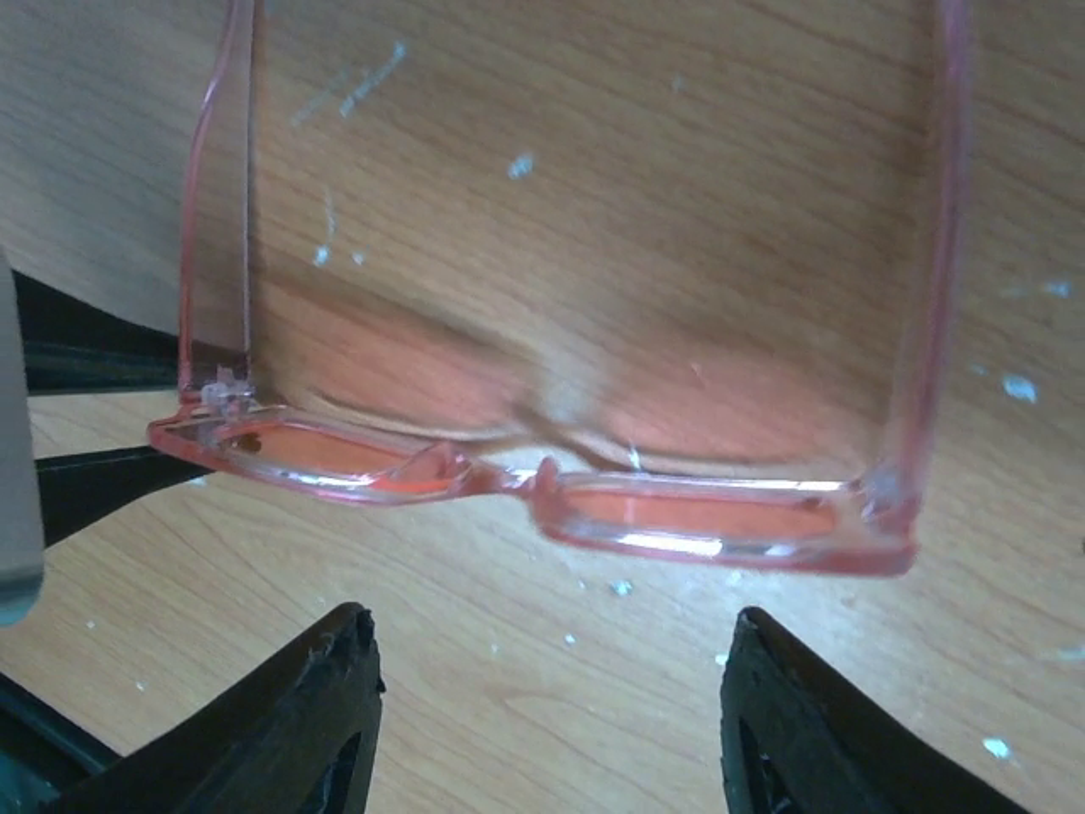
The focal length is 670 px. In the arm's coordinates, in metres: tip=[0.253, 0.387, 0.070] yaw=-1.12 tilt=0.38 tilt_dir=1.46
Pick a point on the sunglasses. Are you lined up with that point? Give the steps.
Sunglasses: at (677, 507)
Spot straight below the gripper: (637, 480)
Gap right in the picture ≈ 0.009 m
Gap up in the picture ≈ -0.005 m
Picture right, in the arm's axes = (cos(yaw), sin(yaw)) = (cos(-1.12), sin(-1.12)) = (0.436, -0.900)
Picture up, in the arm's axes = (-sin(yaw), cos(yaw)) = (0.900, 0.436)
Move = gap right · picture right + gap up · picture up = 0.009 · (0.436, -0.900) + (-0.005) · (0.900, 0.436) = (-0.001, -0.010) m
Goal = tip + move = (0.253, 0.387) + (-0.001, -0.010) = (0.252, 0.377) m
Distance to move = √((-0.001)² + (-0.010)²) = 0.010 m
Lined up (within 0.02 m)? 0.010 < 0.02, so yes
